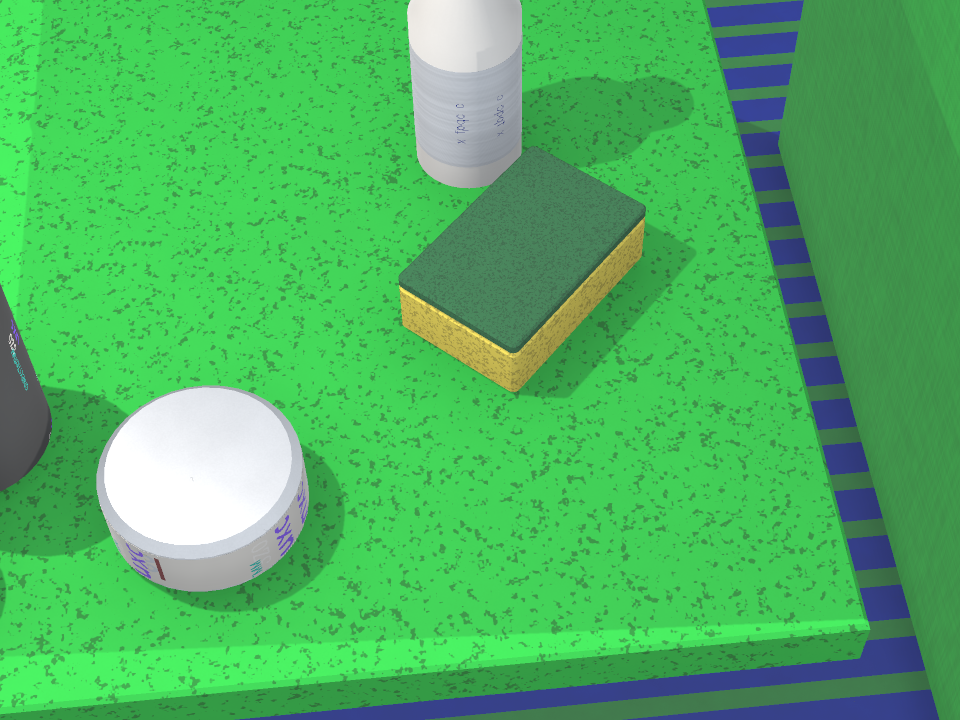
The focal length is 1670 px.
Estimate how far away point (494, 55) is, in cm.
75.4
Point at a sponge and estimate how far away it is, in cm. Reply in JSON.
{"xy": [522, 267], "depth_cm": 74.3}
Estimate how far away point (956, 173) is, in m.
1.24
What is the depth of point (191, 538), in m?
0.66
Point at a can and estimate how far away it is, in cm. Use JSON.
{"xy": [203, 488], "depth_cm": 67.8}
